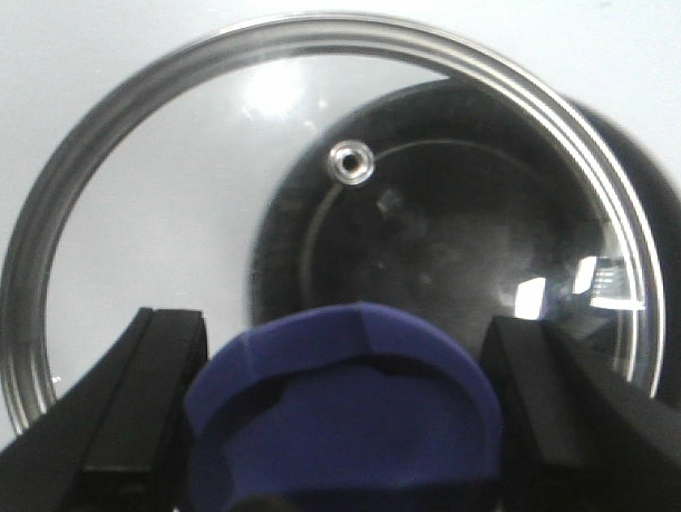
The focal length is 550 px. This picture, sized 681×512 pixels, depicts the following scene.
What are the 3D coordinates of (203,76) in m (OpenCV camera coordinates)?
(-0.048, -0.062, 0.188)

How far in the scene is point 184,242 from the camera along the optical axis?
301 mm

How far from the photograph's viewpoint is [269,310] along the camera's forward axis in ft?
0.98

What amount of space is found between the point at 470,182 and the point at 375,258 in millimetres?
64

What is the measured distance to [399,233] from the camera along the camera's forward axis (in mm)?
293

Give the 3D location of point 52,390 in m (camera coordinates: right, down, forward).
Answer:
(-0.100, 0.047, 0.196)

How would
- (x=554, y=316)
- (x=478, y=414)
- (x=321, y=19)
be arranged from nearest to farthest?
(x=478, y=414), (x=321, y=19), (x=554, y=316)

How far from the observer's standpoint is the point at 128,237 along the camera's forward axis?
0.30 meters

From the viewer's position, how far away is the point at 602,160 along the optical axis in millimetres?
190

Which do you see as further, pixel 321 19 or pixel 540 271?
pixel 540 271

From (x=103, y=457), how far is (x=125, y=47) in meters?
0.27

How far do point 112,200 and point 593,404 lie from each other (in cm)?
27.7

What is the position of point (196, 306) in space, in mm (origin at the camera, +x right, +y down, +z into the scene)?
(-79, 27, 303)

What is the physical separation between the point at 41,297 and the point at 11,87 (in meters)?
0.17

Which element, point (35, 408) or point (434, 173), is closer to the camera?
point (35, 408)

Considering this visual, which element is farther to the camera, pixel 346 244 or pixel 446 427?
pixel 346 244

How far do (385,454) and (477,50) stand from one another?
0.15 meters

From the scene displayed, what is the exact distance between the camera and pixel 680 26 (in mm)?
267

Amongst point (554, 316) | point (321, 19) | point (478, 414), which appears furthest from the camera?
point (554, 316)

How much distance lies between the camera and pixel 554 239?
280 mm

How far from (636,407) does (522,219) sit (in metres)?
0.21

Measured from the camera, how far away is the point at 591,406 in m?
0.08

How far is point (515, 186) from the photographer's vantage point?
279 mm
